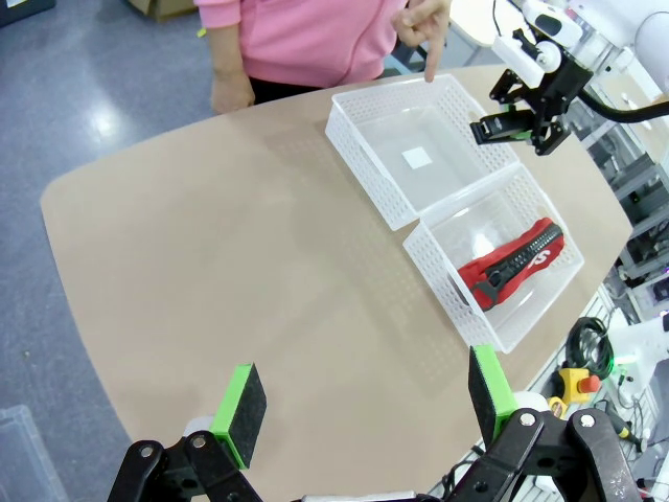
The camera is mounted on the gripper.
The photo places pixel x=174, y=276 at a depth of 16.6 inches.
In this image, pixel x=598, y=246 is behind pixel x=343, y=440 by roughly 12.9 inches.
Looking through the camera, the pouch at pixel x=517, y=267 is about 18.9 inches away.
